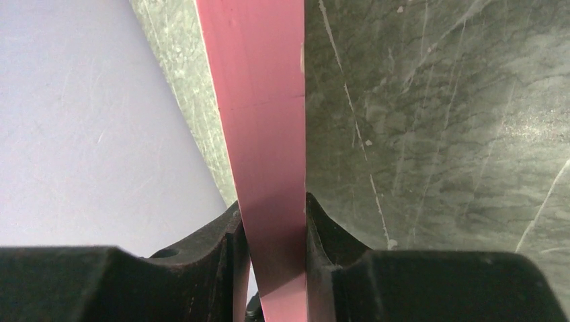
From the viewpoint of this photo, the spot at pixel (515, 182) is 20.1cm away.
The camera is separated from the spot at pixel (380, 22) by 22.0cm.
Of the two, the spot at pixel (556, 205) and the spot at pixel (237, 111), the farther is the spot at pixel (556, 205).
Relative to the camera, the spot at pixel (509, 142) sits at a depth of 19.3cm.
In this photo, of the spot at pixel (468, 60) and the spot at pixel (218, 157), the one closer to the camera is the spot at pixel (468, 60).
